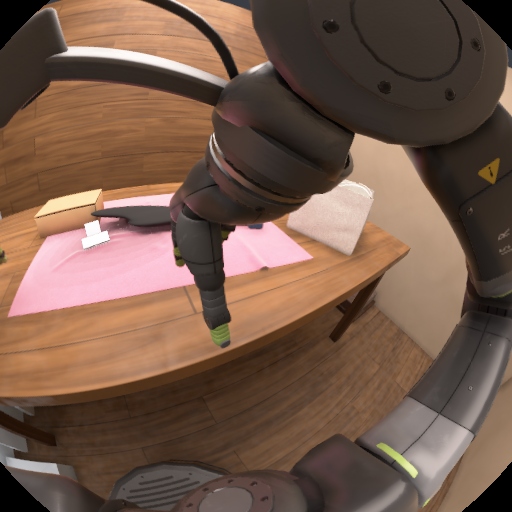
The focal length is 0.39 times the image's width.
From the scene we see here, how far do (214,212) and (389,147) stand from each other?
1638mm

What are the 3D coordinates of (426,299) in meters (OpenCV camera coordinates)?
(1.273, 0.325, 1.065)

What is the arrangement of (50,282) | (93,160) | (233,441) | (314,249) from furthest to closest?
(93,160) → (233,441) → (314,249) → (50,282)

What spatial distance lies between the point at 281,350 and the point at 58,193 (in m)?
1.909

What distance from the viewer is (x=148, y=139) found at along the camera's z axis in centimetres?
112.4

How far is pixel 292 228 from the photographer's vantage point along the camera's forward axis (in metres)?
0.615

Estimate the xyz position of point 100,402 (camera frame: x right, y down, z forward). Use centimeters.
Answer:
(-73.7, 69.5, 54.1)

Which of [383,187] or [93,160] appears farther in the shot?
[383,187]

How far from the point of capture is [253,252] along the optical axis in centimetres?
45.5

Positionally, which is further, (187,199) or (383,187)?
(383,187)

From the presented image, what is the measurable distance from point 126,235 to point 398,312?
5.898 ft

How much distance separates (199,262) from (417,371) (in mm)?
1661

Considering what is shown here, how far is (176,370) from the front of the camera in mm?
210

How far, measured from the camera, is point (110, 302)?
264mm

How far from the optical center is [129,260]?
1.179ft

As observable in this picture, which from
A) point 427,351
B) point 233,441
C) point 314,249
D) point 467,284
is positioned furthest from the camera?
point 427,351

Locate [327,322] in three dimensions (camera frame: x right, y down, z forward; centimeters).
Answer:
(49.9, 46.4, 126.7)

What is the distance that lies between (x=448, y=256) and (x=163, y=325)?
1.585m

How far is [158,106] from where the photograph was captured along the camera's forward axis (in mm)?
1012

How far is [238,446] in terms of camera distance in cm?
56.4

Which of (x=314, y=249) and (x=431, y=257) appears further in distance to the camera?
(x=431, y=257)

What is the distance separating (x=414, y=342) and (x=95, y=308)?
1.907m

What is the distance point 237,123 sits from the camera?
5.0 cm
